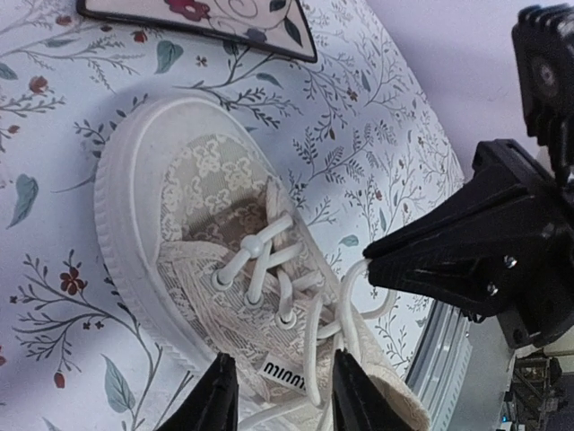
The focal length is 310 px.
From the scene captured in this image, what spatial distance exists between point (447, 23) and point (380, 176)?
37.5 centimetres

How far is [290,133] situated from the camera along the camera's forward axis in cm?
23.9

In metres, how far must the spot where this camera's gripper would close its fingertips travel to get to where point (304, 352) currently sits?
0.019

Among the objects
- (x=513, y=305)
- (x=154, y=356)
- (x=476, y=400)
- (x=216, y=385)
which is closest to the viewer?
(x=216, y=385)

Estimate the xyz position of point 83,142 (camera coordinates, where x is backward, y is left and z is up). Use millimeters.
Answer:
(-137, 108, 37)

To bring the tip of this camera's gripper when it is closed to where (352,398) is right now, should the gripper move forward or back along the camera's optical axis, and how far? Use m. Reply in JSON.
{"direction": "back", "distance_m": 0.025}

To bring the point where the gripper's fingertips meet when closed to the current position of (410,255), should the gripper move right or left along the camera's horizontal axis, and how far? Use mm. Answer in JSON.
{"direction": "right", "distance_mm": 51}

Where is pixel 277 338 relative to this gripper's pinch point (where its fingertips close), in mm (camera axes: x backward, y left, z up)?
(-26, 3, -1)

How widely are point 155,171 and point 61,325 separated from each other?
8.9cm

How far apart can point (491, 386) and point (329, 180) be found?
1.971 feet

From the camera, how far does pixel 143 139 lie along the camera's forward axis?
0.113 metres

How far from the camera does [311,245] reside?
155mm

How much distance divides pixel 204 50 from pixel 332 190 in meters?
0.153

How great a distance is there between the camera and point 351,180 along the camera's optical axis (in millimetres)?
276

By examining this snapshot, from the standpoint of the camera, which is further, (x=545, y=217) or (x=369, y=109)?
(x=369, y=109)

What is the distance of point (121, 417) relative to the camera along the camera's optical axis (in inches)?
4.56

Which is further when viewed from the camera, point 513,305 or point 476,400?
point 476,400

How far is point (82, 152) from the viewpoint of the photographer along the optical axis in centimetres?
13.6

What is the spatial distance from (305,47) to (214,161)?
0.600 ft

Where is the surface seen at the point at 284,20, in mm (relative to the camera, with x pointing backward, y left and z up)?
(-254, 0, 182)

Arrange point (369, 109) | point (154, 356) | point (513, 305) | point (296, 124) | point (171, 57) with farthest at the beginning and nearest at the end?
1. point (369, 109)
2. point (296, 124)
3. point (171, 57)
4. point (154, 356)
5. point (513, 305)

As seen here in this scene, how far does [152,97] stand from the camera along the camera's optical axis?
6.67 inches

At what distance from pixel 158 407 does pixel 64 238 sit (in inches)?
3.91

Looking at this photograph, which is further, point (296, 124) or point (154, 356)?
point (296, 124)

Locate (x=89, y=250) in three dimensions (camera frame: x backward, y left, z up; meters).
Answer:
(-0.130, 0.097, -0.019)

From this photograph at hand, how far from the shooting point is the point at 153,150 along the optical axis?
0.113 m

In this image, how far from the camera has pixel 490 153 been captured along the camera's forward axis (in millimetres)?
132
